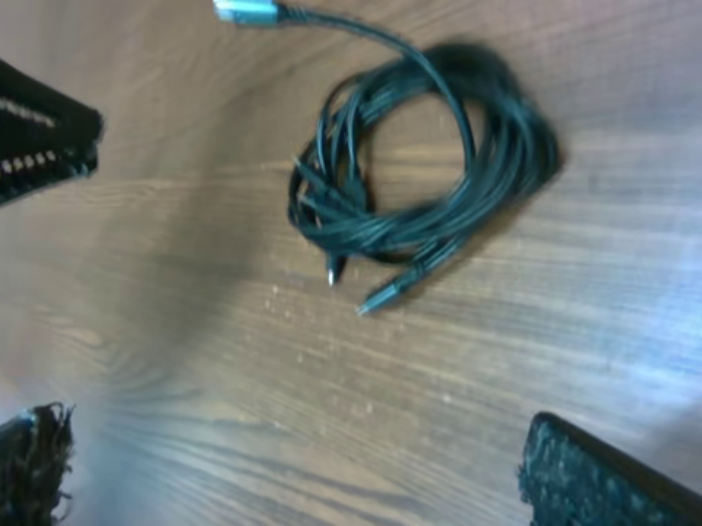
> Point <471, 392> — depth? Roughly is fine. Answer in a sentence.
As far as I can tell, point <471, 392> is 205 millimeters from the camera.
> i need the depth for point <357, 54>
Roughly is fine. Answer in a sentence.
Point <357, 54> sits 282 millimeters from the camera.
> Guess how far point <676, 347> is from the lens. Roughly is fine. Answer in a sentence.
The estimated depth of point <676, 347> from the camera is 164 millimeters.
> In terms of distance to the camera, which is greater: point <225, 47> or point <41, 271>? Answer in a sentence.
Of point <225, 47> and point <41, 271>, the one with the larger depth is point <41, 271>.
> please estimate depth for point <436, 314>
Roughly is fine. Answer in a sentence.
Point <436, 314> sits 221 millimeters from the camera.
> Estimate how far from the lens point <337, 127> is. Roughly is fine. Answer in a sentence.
The camera is separated from point <337, 127> by 259 millimeters.
